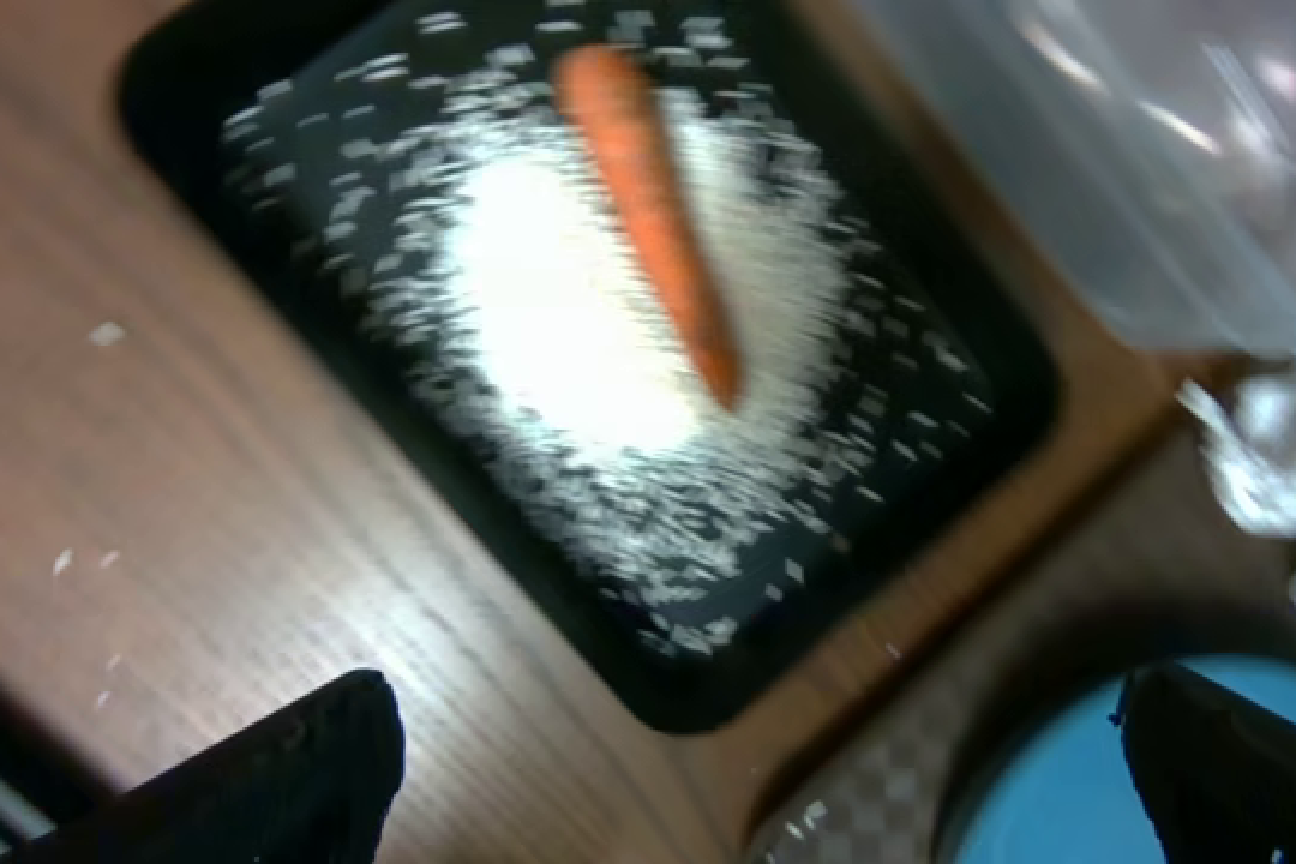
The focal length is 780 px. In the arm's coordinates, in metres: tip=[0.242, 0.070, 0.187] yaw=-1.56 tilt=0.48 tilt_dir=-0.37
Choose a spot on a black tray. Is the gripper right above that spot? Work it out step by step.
Black tray: pixel (236, 44)
Spot straight below the gripper: (655, 517)
Gap right in the picture ≈ -0.136 m
Gap up in the picture ≈ 0.156 m
Picture right, in the arm's axes = (cos(yaw), sin(yaw)) = (cos(-1.56), sin(-1.56)) = (0.011, -1.000)
Picture up, in the arm's axes = (-sin(yaw), cos(yaw)) = (1.000, 0.011)
Move = gap right × picture right + gap up × picture up = -0.136 × (0.011, -1.000) + 0.156 × (1.000, 0.011) = (0.155, 0.138) m
Target = tip + move = (0.242, 0.070) + (0.155, 0.138) = (0.397, 0.208) m
Length of the move = √(0.155² + 0.138²) = 0.208 m
Lined up (within 0.02 m)? 0.208 ≥ 0.02, so no
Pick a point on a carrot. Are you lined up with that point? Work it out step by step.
Carrot: pixel (603, 92)
Spot straight below the gripper: (655, 517)
Gap right in the picture ≈ -0.019 m
Gap up in the picture ≈ 0.141 m
Picture right, in the arm's axes = (cos(yaw), sin(yaw)) = (cos(-1.56), sin(-1.56)) = (0.011, -1.000)
Picture up, in the arm's axes = (-sin(yaw), cos(yaw)) = (1.000, 0.011)
Move = gap right × picture right + gap up × picture up = -0.019 × (0.011, -1.000) + 0.141 × (1.000, 0.011) = (0.141, 0.021) m
Target = tip + move = (0.242, 0.070) + (0.141, 0.021) = (0.383, 0.091) m
Length of the move = √(0.141² + 0.021²) = 0.143 m
Lined up (within 0.02 m)? 0.143 ≥ 0.02, so no
